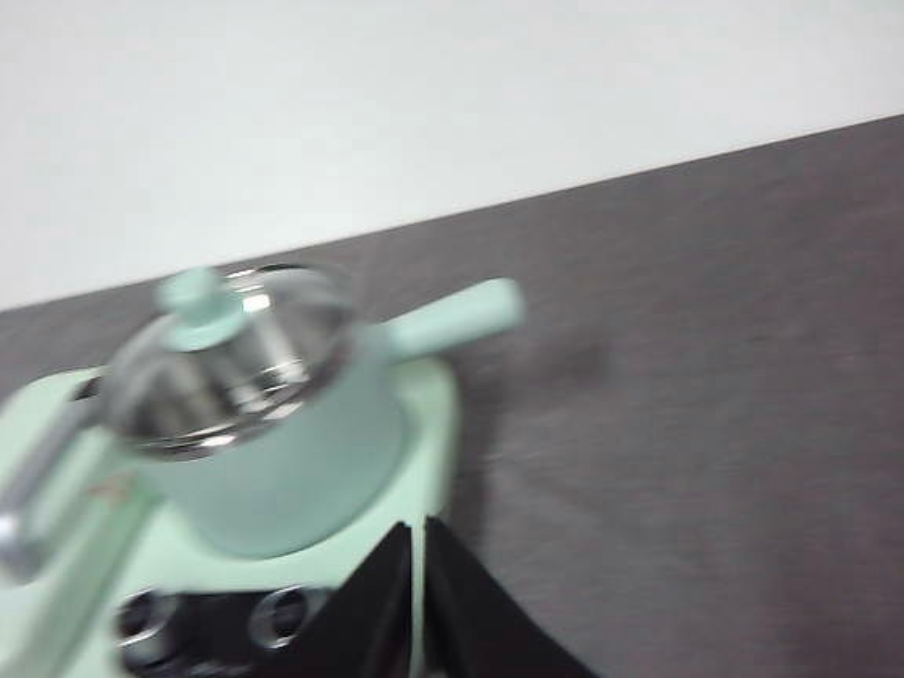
**If you rotated this photo by 180 degrees, would the lid be the higher of the two, compared with the chrome handle at (5,537)?**
No.

**If you tore the picture into two strips with a vertical tear separating the lid from the chrome handle at (5,537), which strip would the chrome handle at (5,537) be on, the right or left strip?**
Left.

**Which direction, right or left from the camera's perspective, does the side handle at (484,309) travel if someone pushes it directly toward the lid?**
Left.

**If a printed copy of the photo were rotated by 180 degrees once, where would the chrome handle at (5,537) be, right or left?**
Right.

